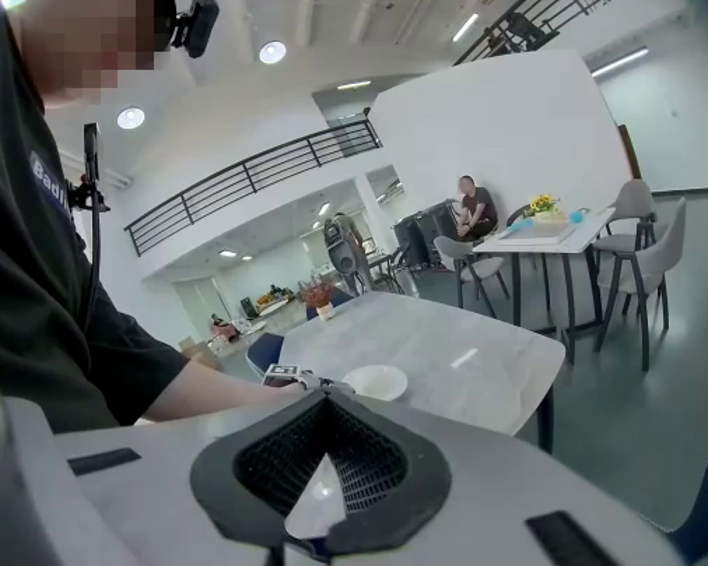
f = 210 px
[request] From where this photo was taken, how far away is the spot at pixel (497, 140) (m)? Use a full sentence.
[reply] The distance from the camera to the spot at pixel (497, 140) is 2.24 m.
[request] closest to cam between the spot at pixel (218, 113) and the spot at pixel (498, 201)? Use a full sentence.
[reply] Between the spot at pixel (218, 113) and the spot at pixel (498, 201), the one that comes first in depth is the spot at pixel (498, 201).
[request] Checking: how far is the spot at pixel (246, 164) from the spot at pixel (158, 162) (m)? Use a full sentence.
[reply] The spot at pixel (246, 164) and the spot at pixel (158, 162) are 2.04 m apart.
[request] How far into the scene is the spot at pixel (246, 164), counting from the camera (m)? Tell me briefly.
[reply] The spot at pixel (246, 164) sits 3.70 m from the camera.
